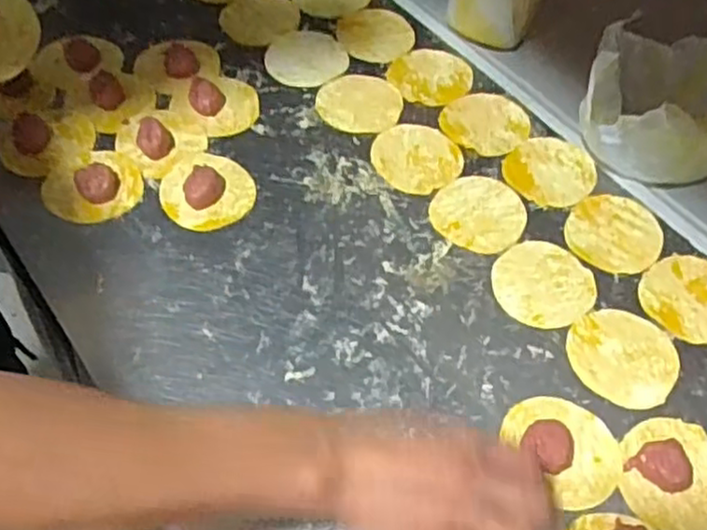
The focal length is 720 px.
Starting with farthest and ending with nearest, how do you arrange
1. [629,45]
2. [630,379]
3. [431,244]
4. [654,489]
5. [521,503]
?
[629,45] → [431,244] → [630,379] → [654,489] → [521,503]

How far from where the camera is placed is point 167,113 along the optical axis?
687 millimetres

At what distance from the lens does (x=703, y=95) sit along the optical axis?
71.7cm

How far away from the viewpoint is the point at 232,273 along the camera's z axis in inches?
23.23

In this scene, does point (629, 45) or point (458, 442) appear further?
point (629, 45)

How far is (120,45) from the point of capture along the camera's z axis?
735 millimetres

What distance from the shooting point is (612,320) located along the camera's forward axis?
0.586 m

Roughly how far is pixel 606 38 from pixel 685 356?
341 millimetres

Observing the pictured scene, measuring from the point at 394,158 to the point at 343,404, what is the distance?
251mm

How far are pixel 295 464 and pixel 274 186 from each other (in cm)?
33.1

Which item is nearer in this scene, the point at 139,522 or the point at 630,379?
the point at 139,522

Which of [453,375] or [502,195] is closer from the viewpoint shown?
[453,375]

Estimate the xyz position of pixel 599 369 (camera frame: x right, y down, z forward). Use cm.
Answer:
(19.1, 8.2, 56.3)

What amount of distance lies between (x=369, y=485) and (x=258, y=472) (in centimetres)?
6.1

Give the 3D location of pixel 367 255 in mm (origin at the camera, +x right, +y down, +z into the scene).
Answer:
(12, -8, 613)

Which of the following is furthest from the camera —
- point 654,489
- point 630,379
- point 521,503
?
point 630,379

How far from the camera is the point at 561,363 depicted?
566mm

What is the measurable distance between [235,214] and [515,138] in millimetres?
278

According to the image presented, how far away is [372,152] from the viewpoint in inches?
26.71

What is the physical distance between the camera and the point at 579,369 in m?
0.563

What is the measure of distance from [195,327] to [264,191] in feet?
0.481

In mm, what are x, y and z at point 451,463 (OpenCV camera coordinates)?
(53, 107, 391)

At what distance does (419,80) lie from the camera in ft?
2.413
